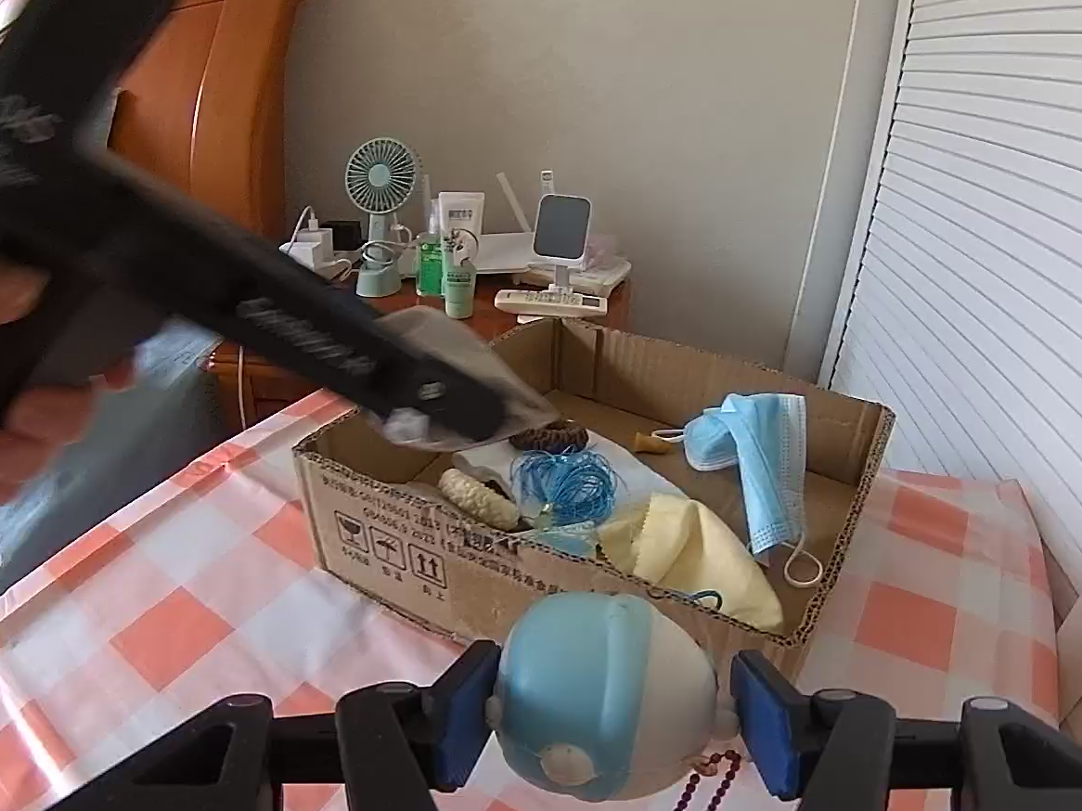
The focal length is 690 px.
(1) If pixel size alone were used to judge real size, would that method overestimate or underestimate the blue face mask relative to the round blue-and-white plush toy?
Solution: underestimate
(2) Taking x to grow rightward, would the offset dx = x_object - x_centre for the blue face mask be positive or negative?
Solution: positive
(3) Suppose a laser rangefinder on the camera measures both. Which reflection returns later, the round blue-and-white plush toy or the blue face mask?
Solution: the blue face mask
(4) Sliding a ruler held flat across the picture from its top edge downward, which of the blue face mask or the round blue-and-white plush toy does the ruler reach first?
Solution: the blue face mask
